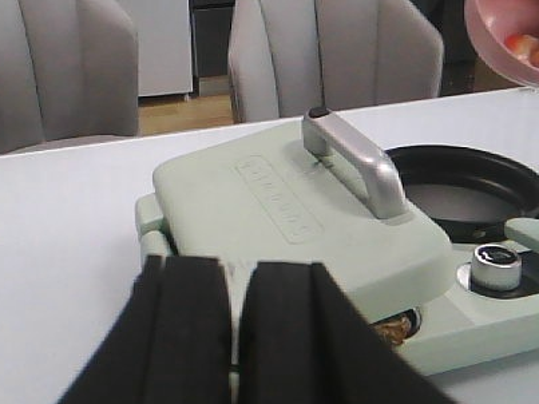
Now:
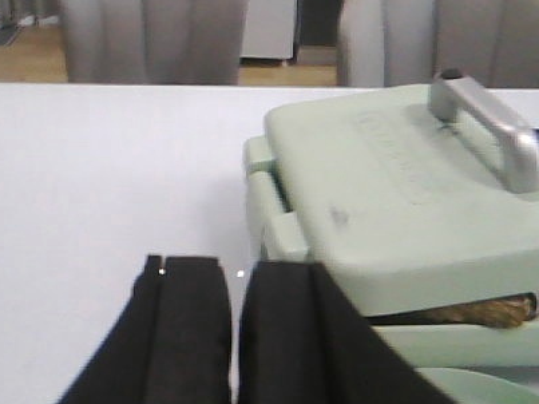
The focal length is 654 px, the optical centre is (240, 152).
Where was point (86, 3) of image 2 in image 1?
out of view
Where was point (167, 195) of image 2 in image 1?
[68, 263]
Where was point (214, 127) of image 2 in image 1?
[112, 184]
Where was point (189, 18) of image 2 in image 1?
[82, 68]
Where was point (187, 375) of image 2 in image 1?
on the gripper
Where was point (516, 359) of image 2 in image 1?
hidden
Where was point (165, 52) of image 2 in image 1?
[62, 106]
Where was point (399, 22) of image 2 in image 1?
[285, 50]
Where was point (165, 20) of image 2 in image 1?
[58, 74]
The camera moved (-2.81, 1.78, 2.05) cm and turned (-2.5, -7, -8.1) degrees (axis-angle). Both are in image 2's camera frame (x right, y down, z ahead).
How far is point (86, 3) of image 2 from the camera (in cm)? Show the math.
Same point in image 1: out of view, so can't triangulate
Depth by eye ≈ 159.8 cm
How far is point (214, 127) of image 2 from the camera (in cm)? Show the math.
Same point in image 1: (112, 184)
Lens distortion: small
With the camera's turn undone = (112, 184) rotated by (2.5, 7, 8.1) degrees = (192, 143)
Shift in x = 192 - 214 = -22 px
Pixels from centre = 192 - 240 = -48 px
Depth = (focal length * move right - pixels from centre * move ahead) / shift = (654 * (-2.81) - (-48) * 2.05) / (-22) = (-1837.74 - (-98.4)) / (-22) = -1739.34 / (-22) = 79.1 cm
